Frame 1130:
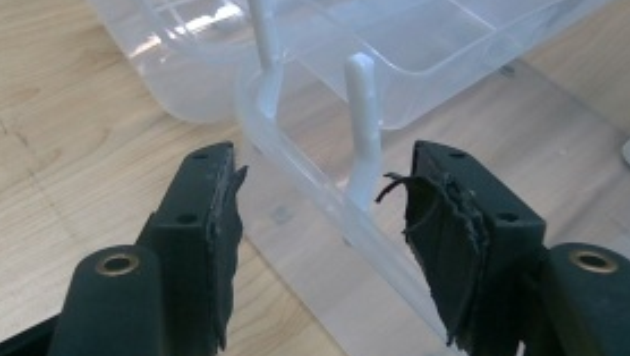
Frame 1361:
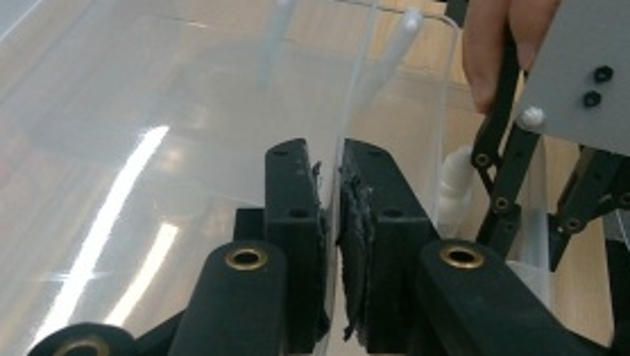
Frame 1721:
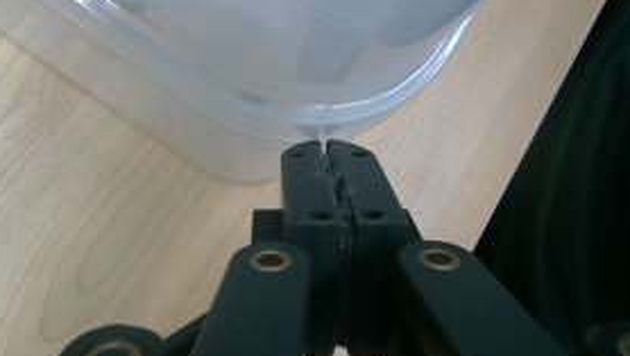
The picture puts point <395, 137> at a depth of 22.2cm.
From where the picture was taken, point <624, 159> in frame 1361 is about 20.2cm away.
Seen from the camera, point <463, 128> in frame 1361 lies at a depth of 38.6cm.
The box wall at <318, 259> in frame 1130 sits 28.6cm from the camera.
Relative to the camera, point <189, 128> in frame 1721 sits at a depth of 19.8cm.
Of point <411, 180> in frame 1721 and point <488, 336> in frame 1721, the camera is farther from point <411, 180> in frame 1721.
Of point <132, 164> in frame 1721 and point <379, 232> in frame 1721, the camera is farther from point <132, 164> in frame 1721.
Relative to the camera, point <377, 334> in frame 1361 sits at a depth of 8.9cm.
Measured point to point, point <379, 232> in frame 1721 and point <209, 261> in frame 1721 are 12.3cm apart.
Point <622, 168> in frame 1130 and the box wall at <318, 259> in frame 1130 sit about 25.2cm from each other.
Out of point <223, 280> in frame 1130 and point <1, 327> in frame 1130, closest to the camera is point <223, 280> in frame 1130.
